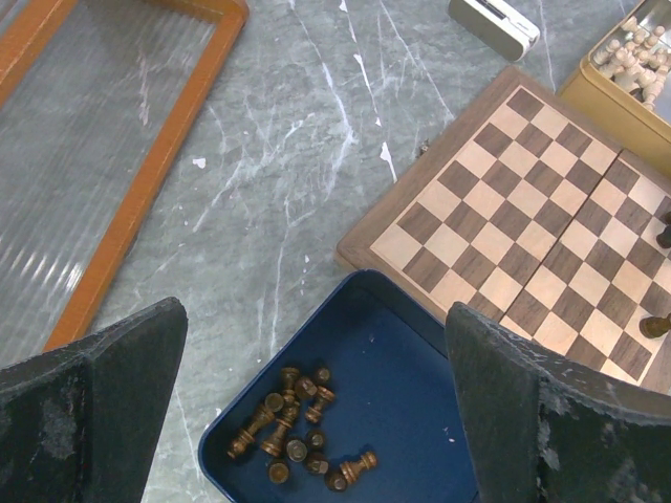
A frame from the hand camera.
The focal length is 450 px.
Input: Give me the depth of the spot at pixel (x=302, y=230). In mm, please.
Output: 410
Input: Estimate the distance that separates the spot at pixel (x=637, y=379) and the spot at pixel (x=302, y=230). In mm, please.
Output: 310
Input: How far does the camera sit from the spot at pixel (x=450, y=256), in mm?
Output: 390
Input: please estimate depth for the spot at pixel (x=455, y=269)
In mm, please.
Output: 387
